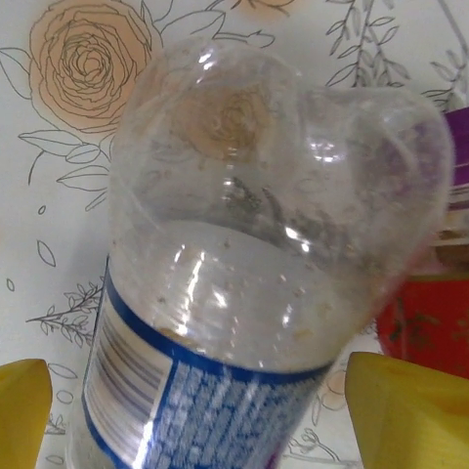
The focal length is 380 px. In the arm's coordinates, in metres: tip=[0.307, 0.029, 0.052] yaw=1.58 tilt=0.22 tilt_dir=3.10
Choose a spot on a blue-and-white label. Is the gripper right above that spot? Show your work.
Blue-and-white label: pixel (168, 407)
Spot straight below the gripper: (195, 374)
Error right in the picture ≈ -0.005 m
Error up in the picture ≈ 0.005 m (as if seen from straight overhead; perspective puts the point's pixel below the landing spot)
Picture right, in the arm's axes = (cos(yaw), sin(yaw)) = (cos(1.58), sin(1.58)) = (-0.009, 1.000)
Picture up, in the arm's axes = (-sin(yaw), cos(yaw)) = (-1.000, -0.009)
Move = error right * picture right + error up * picture up = -0.005 * (-0.009, 1.000) + 0.005 * (-1.000, -0.009) = (-0.005, -0.005) m
Target = tip + move = (0.307, 0.029) + (-0.005, -0.005) = (0.302, 0.024) m
Length of the move = sqrt((-0.005)^2 + (-0.005)^2) = 0.007 m
Lined up (within 0.02 m)? 0.007 < 0.02, so yes
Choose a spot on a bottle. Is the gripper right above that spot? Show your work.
Bottle: pixel (275, 202)
Spot straight below the gripper: (195, 374)
Error right in the picture ≈ 0.025 m
Error up in the picture ≈ 0.038 m
Picture right, in the arm's axes = (cos(yaw), sin(yaw)) = (cos(1.58), sin(1.58)) = (-0.009, 1.000)
Picture up, in the arm's axes = (-sin(yaw), cos(yaw)) = (-1.000, -0.009)
Move = error right * picture right + error up * picture up = 0.025 * (-0.009, 1.000) + 0.038 * (-1.000, -0.009) = (-0.038, 0.025) m
Target = tip + move = (0.307, 0.029) + (-0.038, 0.025) = (0.269, 0.054) m
Length of the move = sqrt((-0.038)^2 + 0.025^2) = 0.045 m
Lined up (within 0.02 m)? 0.045 >= 0.02, so no
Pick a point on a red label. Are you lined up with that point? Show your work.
Red label: pixel (440, 322)
Spot straight below the gripper: (195, 374)
Error right in the picture ≈ 0.058 m
Error up in the picture ≈ 0.013 m
Picture right, in the arm's axes = (cos(yaw), sin(yaw)) = (cos(1.58), sin(1.58)) = (-0.009, 1.000)
Picture up, in the arm's axes = (-sin(yaw), cos(yaw)) = (-1.000, -0.009)
Move = error right * picture right + error up * picture up = 0.058 * (-0.009, 1.000) + 0.013 * (-1.000, -0.009) = (-0.014, 0.058) m
Target = tip + move = (0.307, 0.029) + (-0.014, 0.058) = (0.293, 0.087) m
Length of the move = sqrt((-0.014)^2 + 0.058^2) = 0.060 m
Lined up (within 0.02 m)? 0.060 >= 0.02, so no
